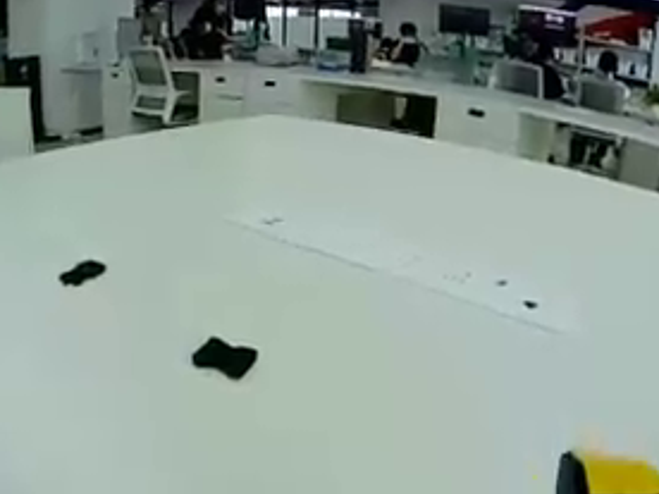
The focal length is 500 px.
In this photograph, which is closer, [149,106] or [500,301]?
[500,301]

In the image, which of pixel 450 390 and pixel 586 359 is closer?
pixel 450 390

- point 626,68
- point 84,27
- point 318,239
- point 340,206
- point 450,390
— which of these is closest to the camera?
point 450,390

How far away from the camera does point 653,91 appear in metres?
3.939

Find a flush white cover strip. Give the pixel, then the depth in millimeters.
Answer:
(404, 263), 376 millimeters

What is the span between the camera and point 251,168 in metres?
0.619

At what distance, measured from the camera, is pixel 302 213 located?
47.0 cm

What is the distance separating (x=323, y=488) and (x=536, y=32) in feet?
16.244

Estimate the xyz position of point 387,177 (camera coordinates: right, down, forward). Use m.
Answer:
(0.073, -0.085, 0.614)

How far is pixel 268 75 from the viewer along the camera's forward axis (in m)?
2.774

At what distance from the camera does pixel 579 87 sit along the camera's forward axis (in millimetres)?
3467

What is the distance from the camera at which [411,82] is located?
2970 mm

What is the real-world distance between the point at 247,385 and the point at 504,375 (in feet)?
0.438

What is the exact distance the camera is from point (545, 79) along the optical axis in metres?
3.689

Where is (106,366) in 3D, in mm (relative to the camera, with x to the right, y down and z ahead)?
(-111, 61, 231)

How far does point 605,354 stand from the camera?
0.271 meters

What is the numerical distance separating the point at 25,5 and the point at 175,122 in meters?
2.440

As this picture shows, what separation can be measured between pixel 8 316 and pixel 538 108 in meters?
2.440
